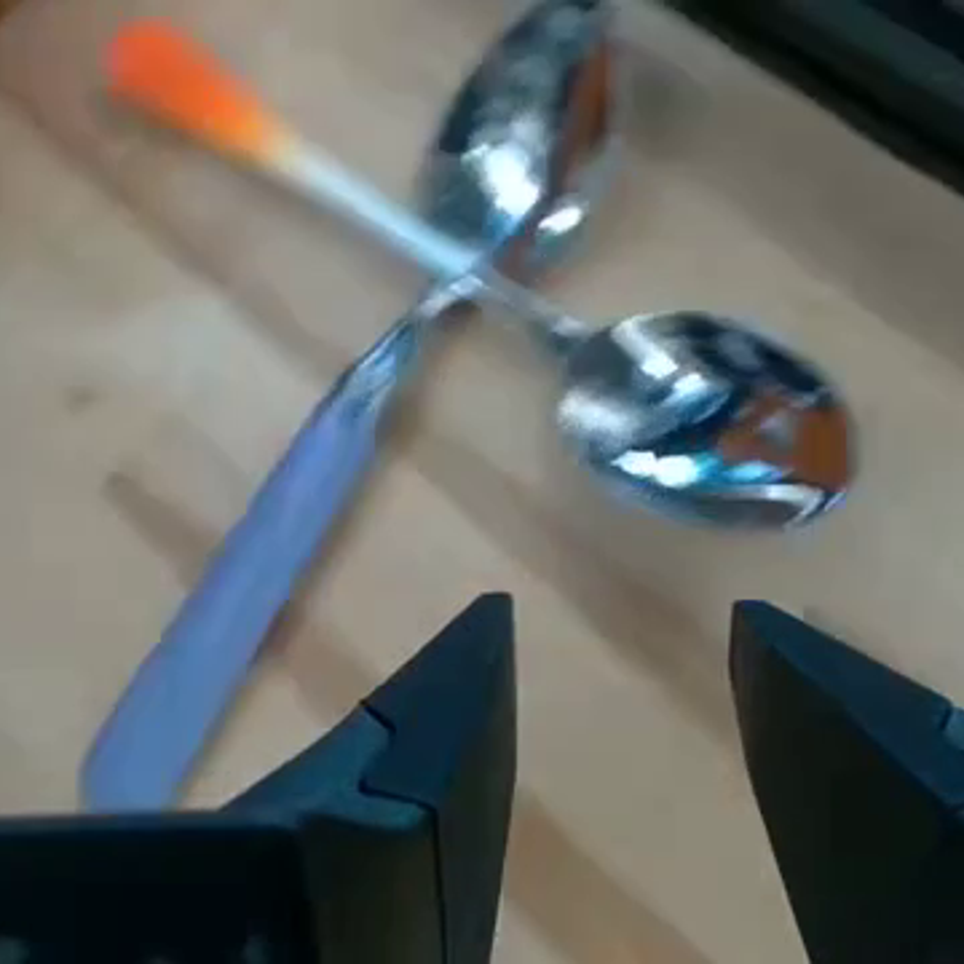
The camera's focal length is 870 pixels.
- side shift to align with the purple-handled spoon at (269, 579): 0.064 meters left
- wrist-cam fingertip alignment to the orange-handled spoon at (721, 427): 0.014 meters right, 0.016 meters up
